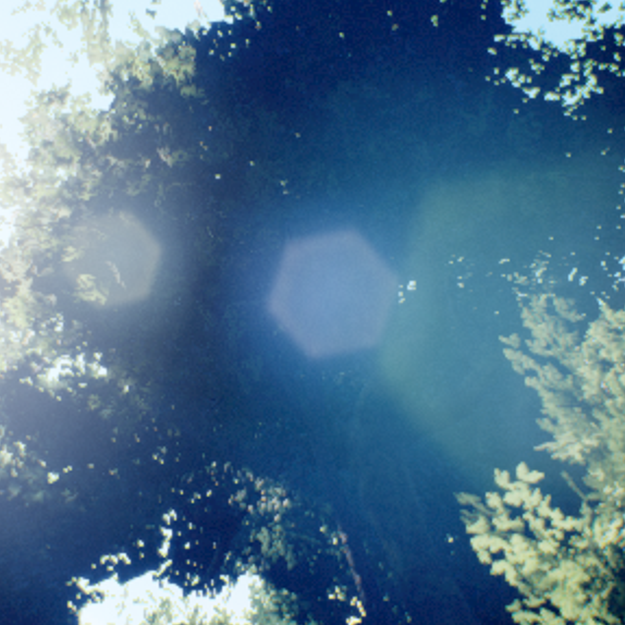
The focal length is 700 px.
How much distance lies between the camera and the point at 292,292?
85.0 feet

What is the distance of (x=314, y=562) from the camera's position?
3779 cm

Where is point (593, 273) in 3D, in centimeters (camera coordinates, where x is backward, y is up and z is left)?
(-2965, 167, -1082)

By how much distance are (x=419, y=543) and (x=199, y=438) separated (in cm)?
879

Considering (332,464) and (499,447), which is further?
(499,447)

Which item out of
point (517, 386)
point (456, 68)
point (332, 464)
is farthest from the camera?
point (517, 386)

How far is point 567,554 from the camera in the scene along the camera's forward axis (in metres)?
4.91

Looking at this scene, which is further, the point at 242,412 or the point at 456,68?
the point at 242,412

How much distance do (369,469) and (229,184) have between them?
11989 mm

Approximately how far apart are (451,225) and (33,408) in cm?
1849

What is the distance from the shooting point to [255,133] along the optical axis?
942 inches

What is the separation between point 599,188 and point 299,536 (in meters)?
20.2

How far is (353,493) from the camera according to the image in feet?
103

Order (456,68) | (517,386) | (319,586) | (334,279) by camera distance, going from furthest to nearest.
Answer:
(319,586) > (517,386) > (334,279) > (456,68)

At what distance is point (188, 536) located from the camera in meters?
28.2

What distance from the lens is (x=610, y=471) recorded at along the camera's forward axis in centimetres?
513

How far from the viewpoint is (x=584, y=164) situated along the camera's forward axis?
22932 millimetres

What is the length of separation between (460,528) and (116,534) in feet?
60.5

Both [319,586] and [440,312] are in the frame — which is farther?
[319,586]

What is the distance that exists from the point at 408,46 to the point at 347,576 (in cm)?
2908

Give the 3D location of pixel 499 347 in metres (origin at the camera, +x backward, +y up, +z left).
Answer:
(-34.51, -1.51, -8.43)

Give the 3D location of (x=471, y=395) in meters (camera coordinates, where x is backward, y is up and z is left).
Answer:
(-28.72, -3.13, -5.93)

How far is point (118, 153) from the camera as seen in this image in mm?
22328
